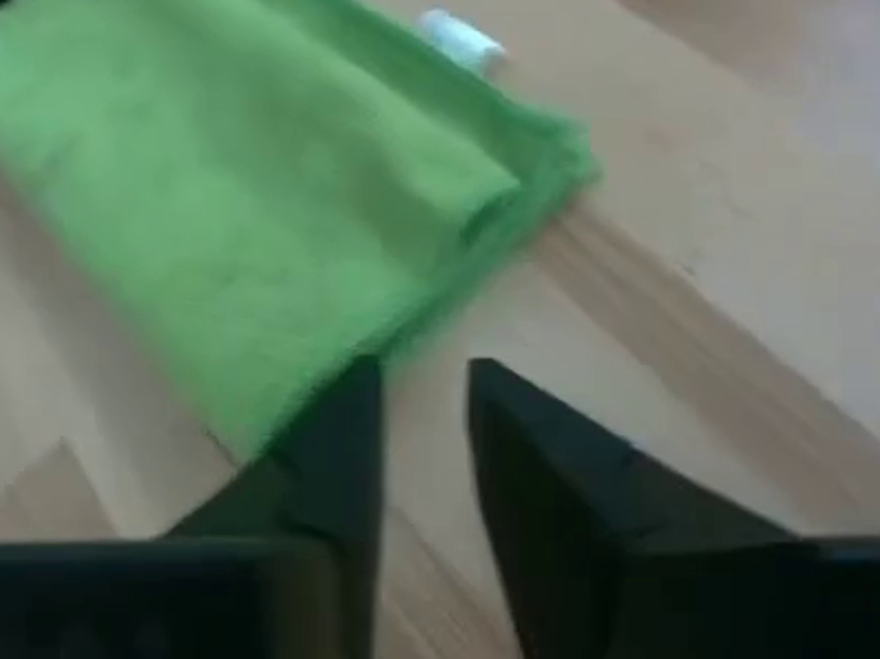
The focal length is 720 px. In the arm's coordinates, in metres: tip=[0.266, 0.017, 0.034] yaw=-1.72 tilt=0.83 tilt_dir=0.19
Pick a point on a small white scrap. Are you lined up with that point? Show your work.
Small white scrap: pixel (461, 40)
Where the gripper would land if lowered vertically: (504, 442)
Gap right in the image ≈ -0.003 m
Gap up in the image ≈ 0.103 m
Image right, in the arm's axes = (cos(yaw), sin(yaw)) = (cos(-1.72), sin(-1.72)) = (-0.149, -0.989)
Image up, in the arm's axes = (-sin(yaw), cos(yaw)) = (0.989, -0.149)
Move = gap right * image right + gap up * image up = -0.003 * (-0.149, -0.989) + 0.103 * (0.989, -0.149) = (0.102, -0.012) m
Goal = tip + move = (0.266, 0.017) + (0.102, -0.012) = (0.368, 0.005) m
Length of the move = sqrt(0.102^2 + (-0.012)^2) = 0.103 m
Lined up (within 0.02 m)? 0.103 >= 0.02, so no
